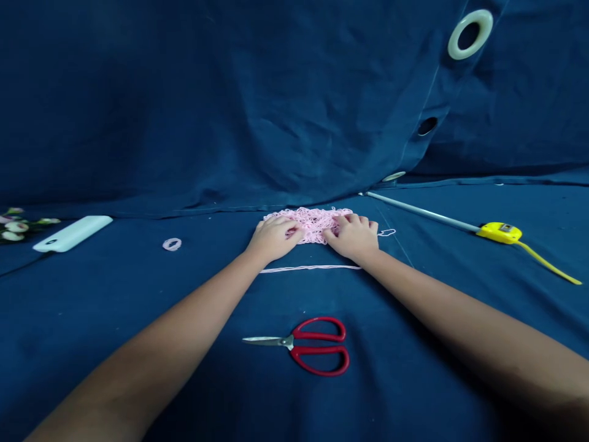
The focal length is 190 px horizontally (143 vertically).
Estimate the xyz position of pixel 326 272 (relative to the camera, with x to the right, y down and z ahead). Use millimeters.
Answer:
(61, 130, 368)

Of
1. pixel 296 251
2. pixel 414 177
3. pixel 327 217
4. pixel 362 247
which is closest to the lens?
pixel 362 247

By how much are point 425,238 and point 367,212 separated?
0.530 feet

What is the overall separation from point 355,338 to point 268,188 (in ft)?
1.51

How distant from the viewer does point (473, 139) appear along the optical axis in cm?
48.7

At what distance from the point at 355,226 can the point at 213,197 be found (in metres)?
0.41

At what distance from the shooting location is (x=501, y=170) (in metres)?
0.59

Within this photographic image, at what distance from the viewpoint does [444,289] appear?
0.27 metres

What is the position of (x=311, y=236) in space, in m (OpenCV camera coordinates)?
(0.040, 0.048, 0.438)

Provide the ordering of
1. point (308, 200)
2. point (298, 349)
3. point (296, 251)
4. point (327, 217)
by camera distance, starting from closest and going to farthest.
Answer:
point (298, 349) → point (296, 251) → point (327, 217) → point (308, 200)

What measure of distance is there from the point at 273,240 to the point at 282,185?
0.23 meters

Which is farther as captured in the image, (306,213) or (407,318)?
(306,213)

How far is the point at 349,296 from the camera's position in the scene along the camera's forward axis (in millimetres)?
322

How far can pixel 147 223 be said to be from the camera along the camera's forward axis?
0.55 m

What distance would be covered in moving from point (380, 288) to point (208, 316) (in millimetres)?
271

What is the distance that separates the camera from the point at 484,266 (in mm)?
351

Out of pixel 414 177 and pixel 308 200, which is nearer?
pixel 308 200

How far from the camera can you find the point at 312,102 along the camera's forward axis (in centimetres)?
38.5

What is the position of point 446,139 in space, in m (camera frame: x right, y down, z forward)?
(0.392, -0.281, 0.482)

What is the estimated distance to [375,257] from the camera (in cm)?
33.2

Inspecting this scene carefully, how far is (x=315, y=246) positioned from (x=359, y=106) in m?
0.40

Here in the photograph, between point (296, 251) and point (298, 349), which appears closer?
point (298, 349)

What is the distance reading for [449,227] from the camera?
0.45 m
